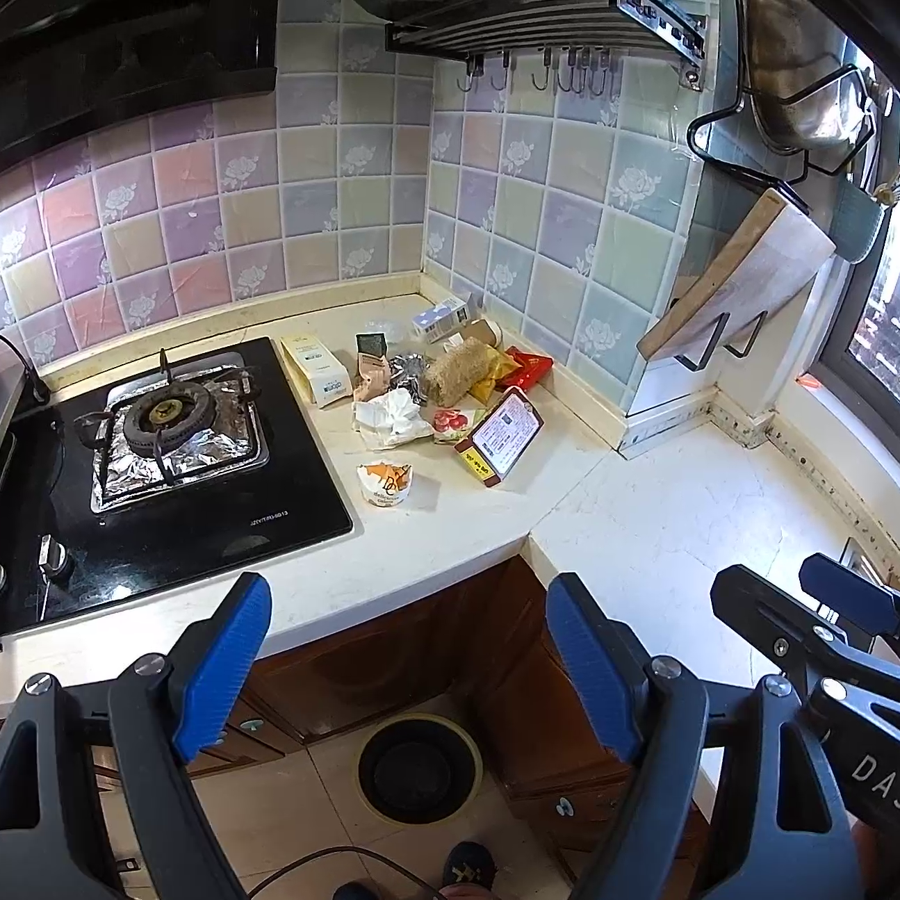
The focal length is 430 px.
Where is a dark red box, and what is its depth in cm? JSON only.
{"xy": [500, 436], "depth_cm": 44.5}
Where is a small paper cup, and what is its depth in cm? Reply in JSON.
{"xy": [383, 483], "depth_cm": 40.7}
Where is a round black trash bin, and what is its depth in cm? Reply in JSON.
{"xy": [419, 767], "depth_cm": 78.7}
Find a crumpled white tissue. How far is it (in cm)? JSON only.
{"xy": [391, 417], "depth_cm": 47.5}
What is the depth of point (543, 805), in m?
0.544
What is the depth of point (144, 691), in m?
0.065
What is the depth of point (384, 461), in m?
0.466
